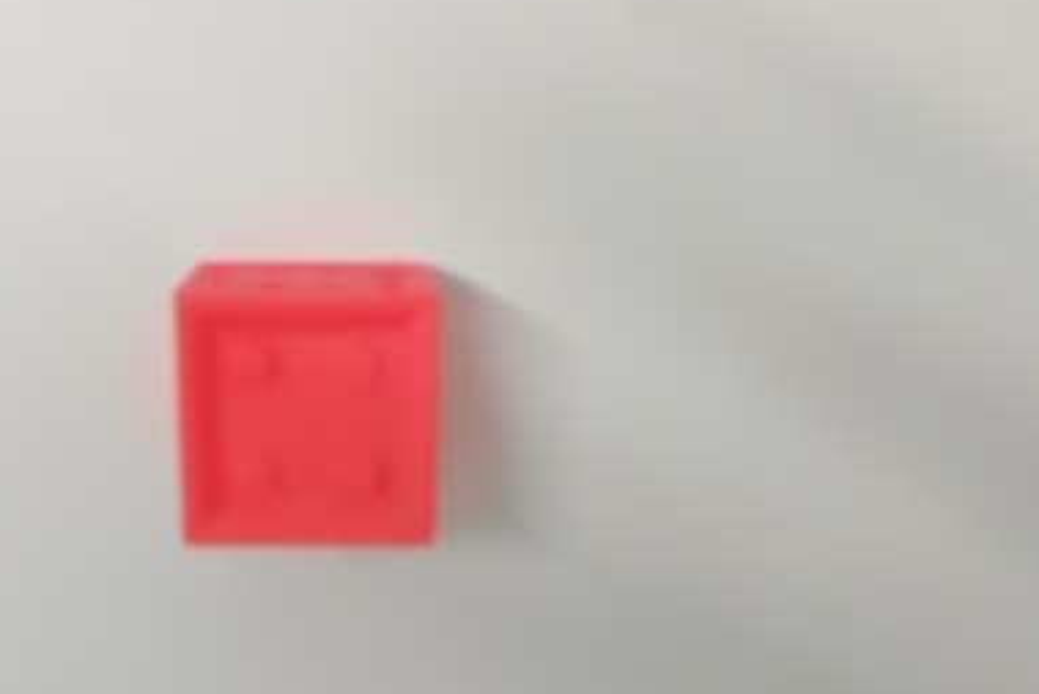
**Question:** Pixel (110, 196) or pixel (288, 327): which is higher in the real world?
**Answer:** Pixel (288, 327)

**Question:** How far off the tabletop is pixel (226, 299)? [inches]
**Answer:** 1.8 inches

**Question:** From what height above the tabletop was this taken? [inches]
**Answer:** 12.7 inches

